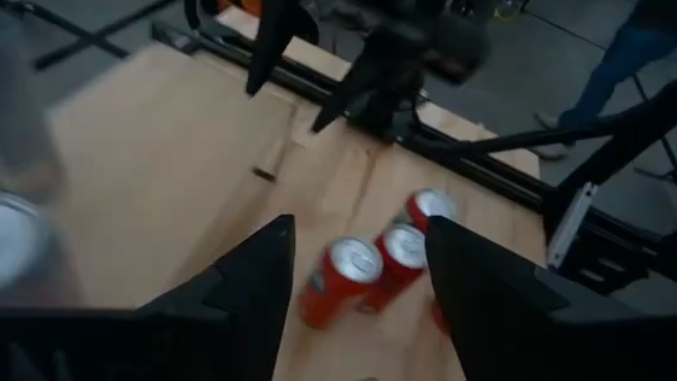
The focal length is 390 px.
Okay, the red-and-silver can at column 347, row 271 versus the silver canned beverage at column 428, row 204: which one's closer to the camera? red-and-silver can
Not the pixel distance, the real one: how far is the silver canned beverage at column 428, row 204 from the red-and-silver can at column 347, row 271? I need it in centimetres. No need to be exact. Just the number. 15
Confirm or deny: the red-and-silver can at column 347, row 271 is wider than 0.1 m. No.
